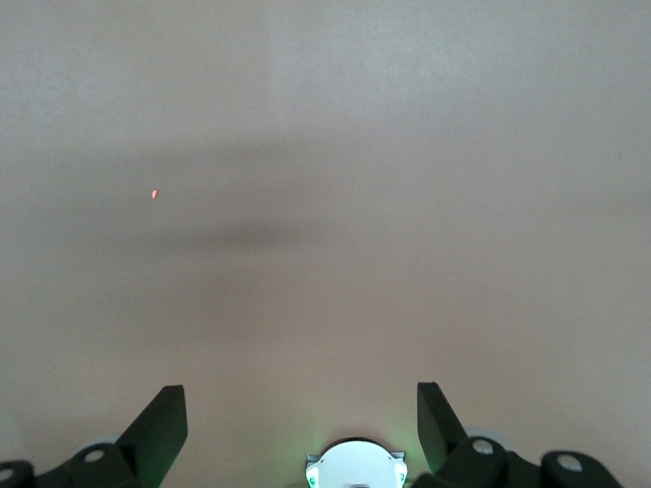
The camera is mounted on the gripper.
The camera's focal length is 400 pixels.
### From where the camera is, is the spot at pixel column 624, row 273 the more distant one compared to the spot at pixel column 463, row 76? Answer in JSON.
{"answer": true}

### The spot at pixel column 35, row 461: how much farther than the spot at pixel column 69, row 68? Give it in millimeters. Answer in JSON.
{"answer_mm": 244}

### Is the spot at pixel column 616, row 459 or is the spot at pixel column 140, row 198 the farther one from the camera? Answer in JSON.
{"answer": "spot at pixel column 616, row 459"}

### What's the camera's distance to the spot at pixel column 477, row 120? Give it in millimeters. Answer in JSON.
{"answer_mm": 520}

